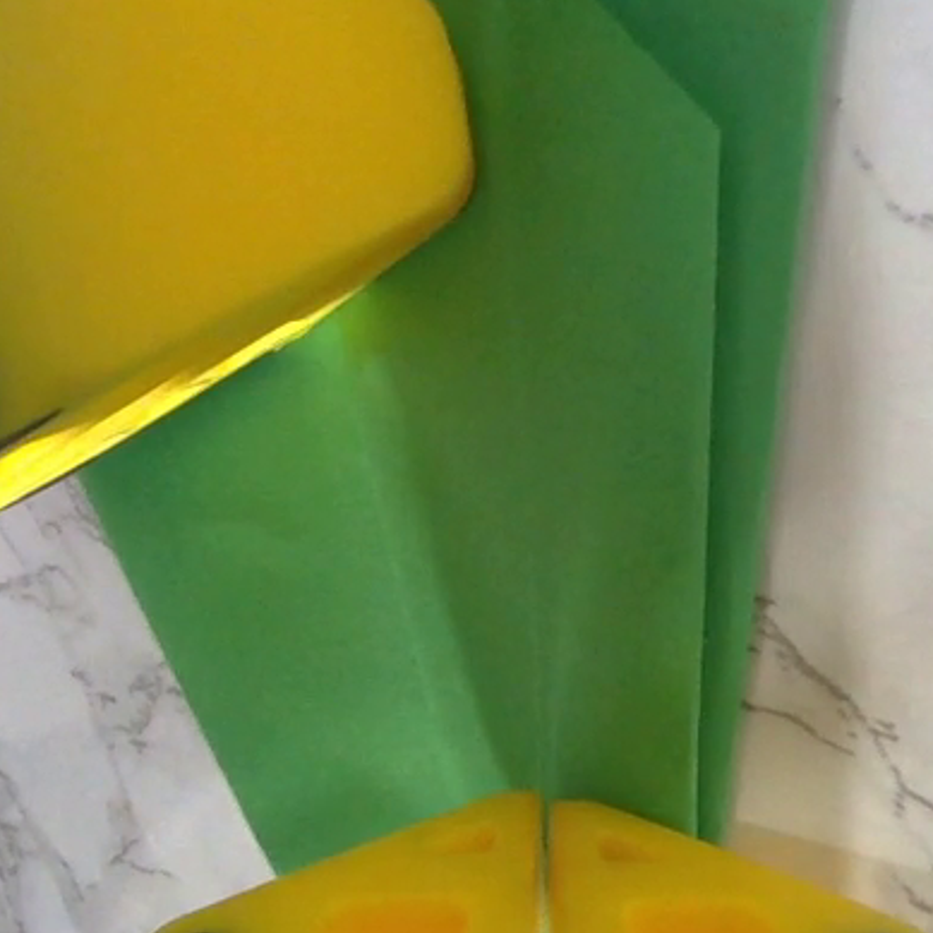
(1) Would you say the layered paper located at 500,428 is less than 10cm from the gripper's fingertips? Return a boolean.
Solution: true
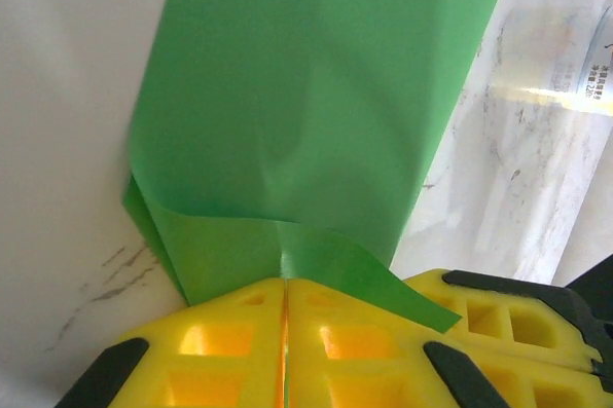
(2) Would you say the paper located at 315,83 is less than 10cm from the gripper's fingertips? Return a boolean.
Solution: true
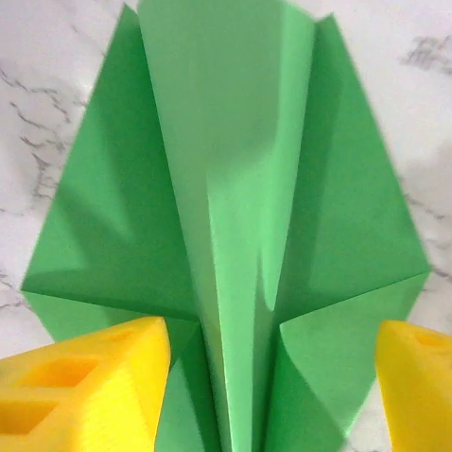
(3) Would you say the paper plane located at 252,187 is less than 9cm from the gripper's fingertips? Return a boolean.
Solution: true
